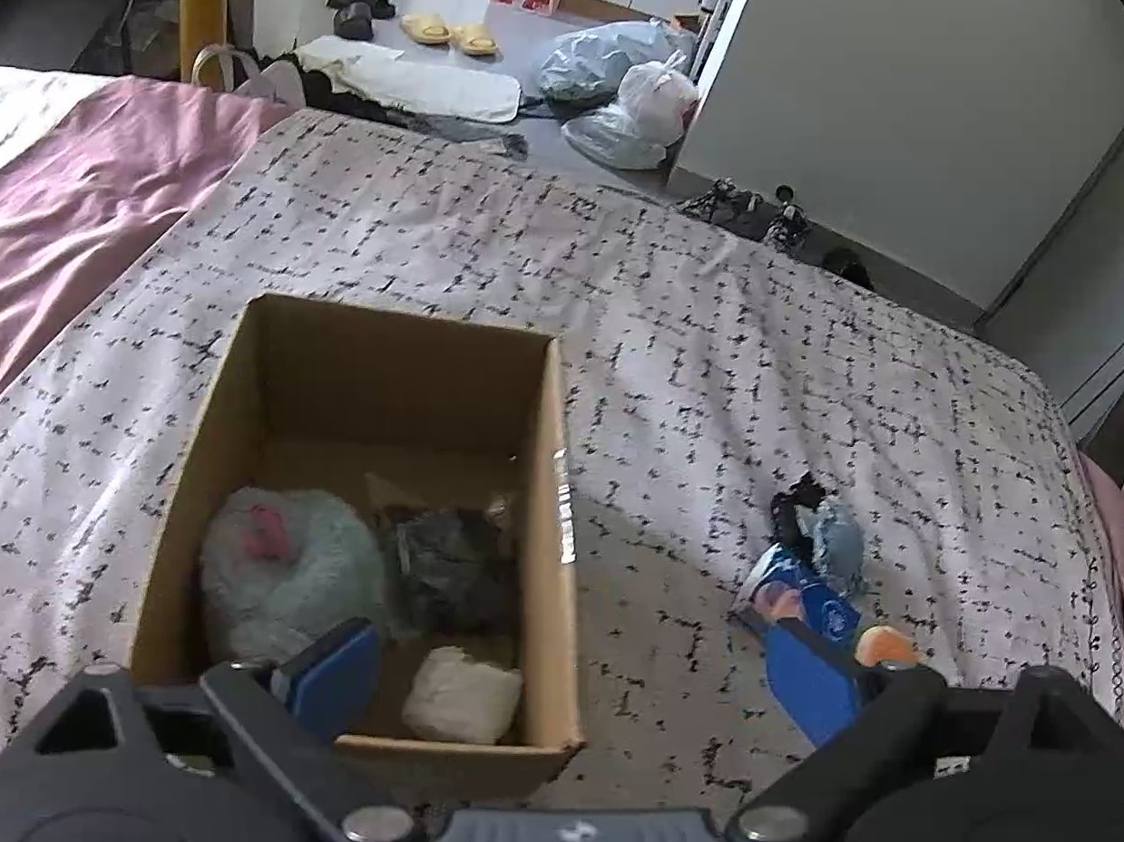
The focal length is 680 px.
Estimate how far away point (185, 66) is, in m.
0.770
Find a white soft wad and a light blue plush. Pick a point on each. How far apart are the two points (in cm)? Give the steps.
White soft wad: at (464, 696), depth ≈ 26.4 cm
Light blue plush: at (288, 566), depth ≈ 24.5 cm
Gap across the image ≈ 8.6 cm
Depth gap = 26.4 - 24.5 = 1.9 cm
Straight-line distance = √(gap across the image² + depth gap²) = √(8.6² + 1.9²) = 8.8 cm
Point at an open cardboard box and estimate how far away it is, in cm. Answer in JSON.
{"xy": [553, 512], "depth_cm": 26.6}
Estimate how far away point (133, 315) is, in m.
0.382
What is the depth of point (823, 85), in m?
1.222
